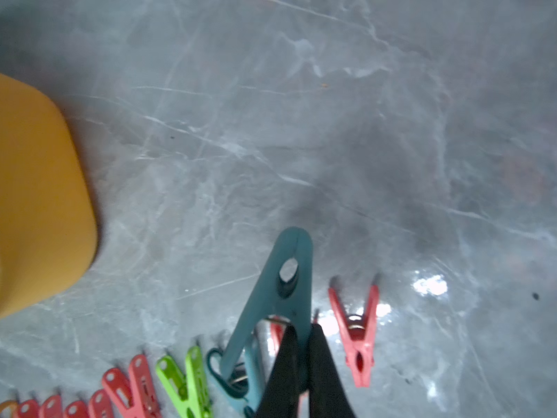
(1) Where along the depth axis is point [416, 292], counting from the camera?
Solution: 13.7 cm
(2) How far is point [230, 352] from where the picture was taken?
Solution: 11.6 cm
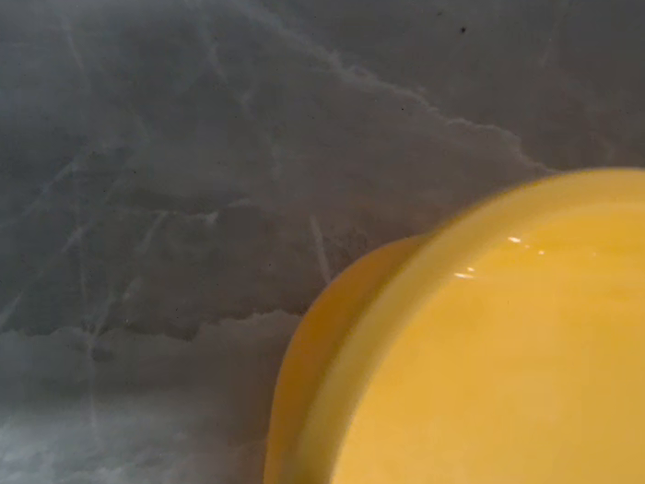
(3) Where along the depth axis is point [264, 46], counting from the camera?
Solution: 14.4 cm
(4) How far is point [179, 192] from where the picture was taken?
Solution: 14.0 cm
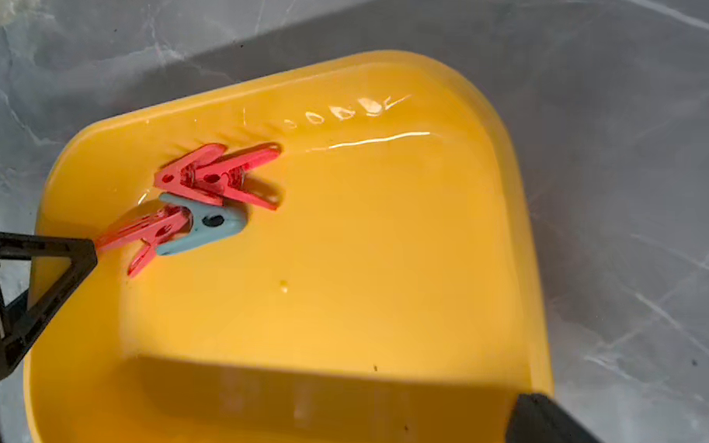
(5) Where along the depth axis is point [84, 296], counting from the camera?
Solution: 27.9 cm
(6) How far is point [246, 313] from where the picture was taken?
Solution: 28.1 cm
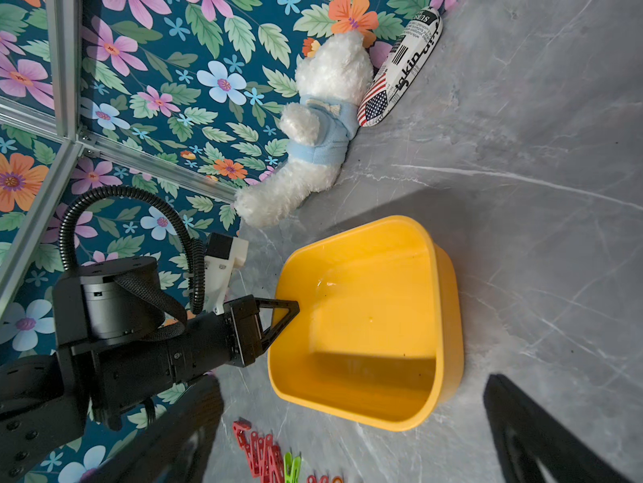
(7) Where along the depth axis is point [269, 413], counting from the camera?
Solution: 45.7 cm
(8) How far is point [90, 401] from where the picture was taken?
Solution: 22.6 cm
